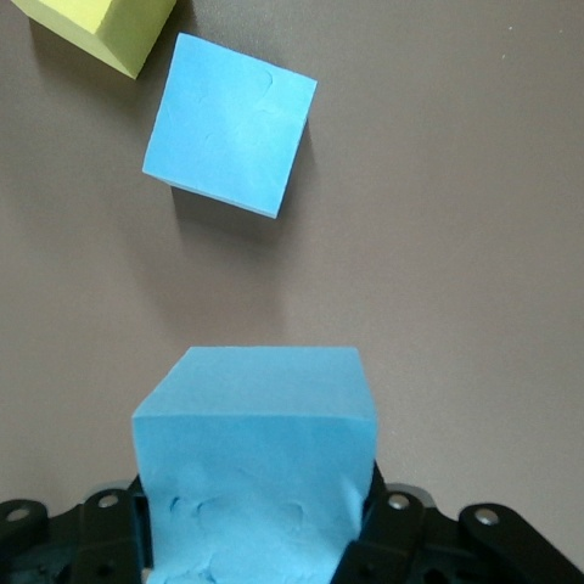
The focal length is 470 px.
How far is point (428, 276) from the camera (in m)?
0.273
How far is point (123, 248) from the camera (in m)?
0.261
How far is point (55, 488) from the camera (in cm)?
27.8
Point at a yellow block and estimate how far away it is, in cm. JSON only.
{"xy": [117, 31], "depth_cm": 20.5}
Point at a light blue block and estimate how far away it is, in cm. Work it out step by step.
Position in the image: (234, 110)
Opposite edges: (205, 195), (249, 58)
Apparent size = sqrt((249 - 205)^2 + (195 - 58)^2) = 144 px
Actual size ≈ 6.0 cm
Depth = focal length * actual size / apparent size = 470 * 6.0 / 144 = 19.6 cm
